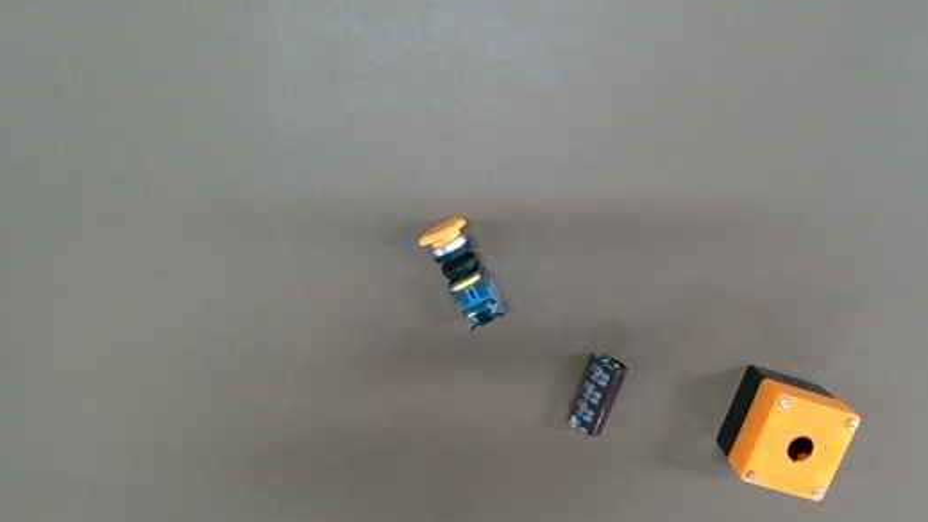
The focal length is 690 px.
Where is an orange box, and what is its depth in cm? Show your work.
Location: (789, 433)
Opposite edges: (764, 486), (807, 386)
Span in pixels = √((807 - 764)² + (486 - 386)²) = 109 px
Physical span ≈ 8.5 cm
Depth = focal length · physical span / span in pixels = 690 · 8.5 / 109 = 53.8 cm
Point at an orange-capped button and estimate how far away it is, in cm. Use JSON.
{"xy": [465, 276], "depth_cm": 51.6}
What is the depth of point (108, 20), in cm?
48.5
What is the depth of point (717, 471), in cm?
60.1
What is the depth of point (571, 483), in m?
0.597
